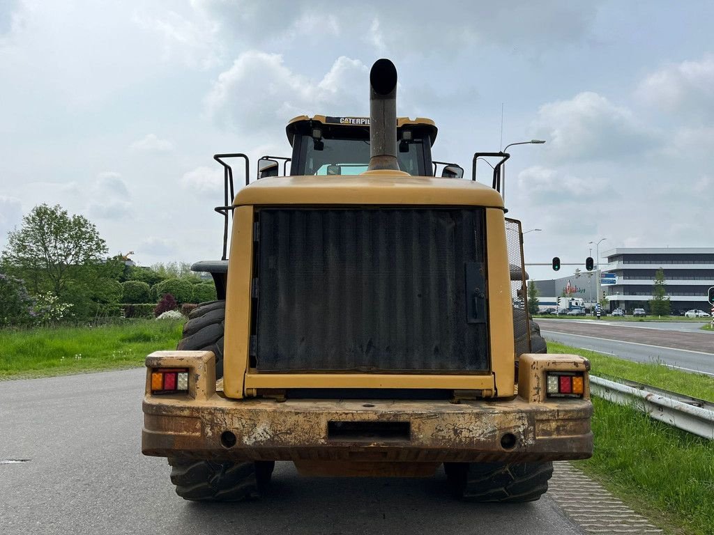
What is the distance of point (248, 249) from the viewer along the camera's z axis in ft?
11.0

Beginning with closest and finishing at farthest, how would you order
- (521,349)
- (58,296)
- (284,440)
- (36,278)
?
(284,440) → (521,349) → (58,296) → (36,278)

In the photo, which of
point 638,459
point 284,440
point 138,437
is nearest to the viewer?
point 284,440

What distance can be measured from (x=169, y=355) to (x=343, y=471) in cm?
120

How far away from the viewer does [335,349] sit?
337 centimetres

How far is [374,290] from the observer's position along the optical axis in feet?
11.2

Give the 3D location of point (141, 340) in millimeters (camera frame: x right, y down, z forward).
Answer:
(-6051, 2050, 17156)

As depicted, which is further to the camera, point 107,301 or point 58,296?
point 107,301

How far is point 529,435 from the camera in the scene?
10.0ft

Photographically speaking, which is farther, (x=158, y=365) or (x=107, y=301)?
(x=107, y=301)

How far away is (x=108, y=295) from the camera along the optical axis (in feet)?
108

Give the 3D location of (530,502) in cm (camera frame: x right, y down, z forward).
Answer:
(120, 162, 420)

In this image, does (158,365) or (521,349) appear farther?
(521,349)

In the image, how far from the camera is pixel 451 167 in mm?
5422

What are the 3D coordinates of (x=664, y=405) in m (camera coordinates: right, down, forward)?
(2.73, 1.23, 5.43)

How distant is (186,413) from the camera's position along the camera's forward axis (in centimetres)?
308

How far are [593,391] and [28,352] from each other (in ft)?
39.2

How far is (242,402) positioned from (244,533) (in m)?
0.93

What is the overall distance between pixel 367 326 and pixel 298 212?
75 centimetres

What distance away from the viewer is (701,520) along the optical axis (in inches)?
146

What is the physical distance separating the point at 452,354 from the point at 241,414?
3.87 ft

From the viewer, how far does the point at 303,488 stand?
14.8 ft

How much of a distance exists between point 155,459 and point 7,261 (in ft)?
97.1
